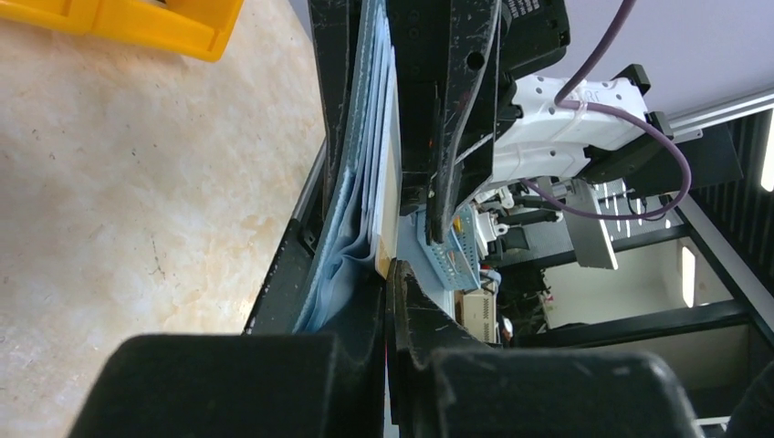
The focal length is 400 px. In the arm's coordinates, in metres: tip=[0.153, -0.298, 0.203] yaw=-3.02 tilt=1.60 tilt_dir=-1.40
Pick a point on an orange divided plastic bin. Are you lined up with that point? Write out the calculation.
Orange divided plastic bin: pixel (186, 27)
Spot straight below the gripper: (77, 364)
Offset right in the picture ≈ -0.077 m (measured parallel to the ground, though from here the point appears right of the landing spot)
Offset up in the picture ≈ 0.229 m
Picture right, in the arm's axes = (cos(yaw), sin(yaw)) = (cos(-3.02), sin(-3.02)) = (-0.993, -0.121)
Picture up, in the arm's axes = (-sin(yaw), cos(yaw)) = (0.121, -0.993)
Move = offset right * picture right + offset up * picture up = -0.077 * (-0.993, -0.121) + 0.229 * (0.121, -0.993) = (0.104, -0.218) m
Goal = tip + move = (0.153, -0.298) + (0.104, -0.218) = (0.257, -0.516) m
Length of the move = sqrt(0.104^2 + (-0.218)^2) = 0.242 m
Lined up (within 0.02 m)? 0.242 >= 0.02, so no
